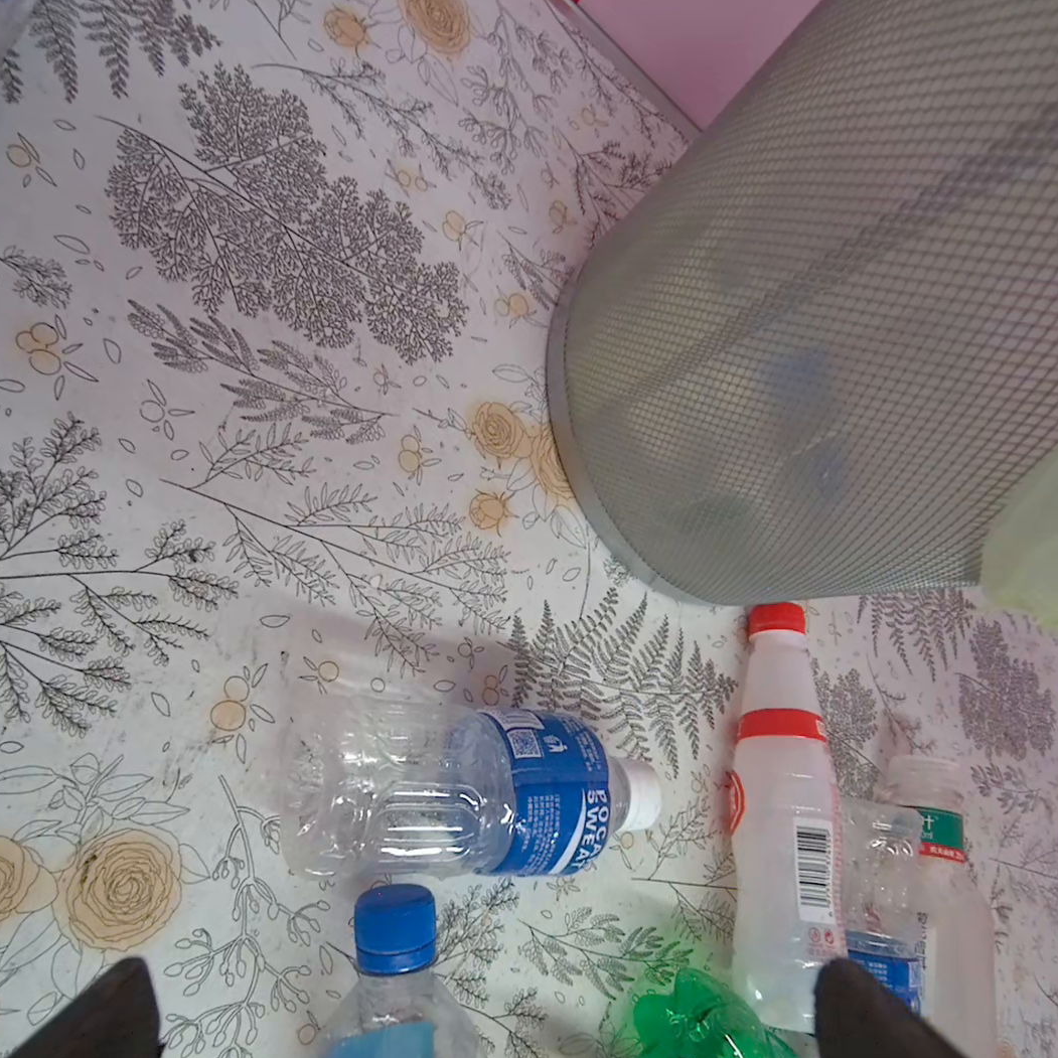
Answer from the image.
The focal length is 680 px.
Question: Roughly how long would you say the blue-labelled bottle at x=509, y=786 is? Answer in a sentence.
Answer: Physically, the blue-labelled bottle at x=509, y=786 is about 161 mm in length.

Question: If I'm looking through this camera, how far away is the blue-labelled bottle at x=509, y=786? Answer in a sentence.
Answer: Seen from the camera, the blue-labelled bottle at x=509, y=786 lies at a depth of 253 mm.

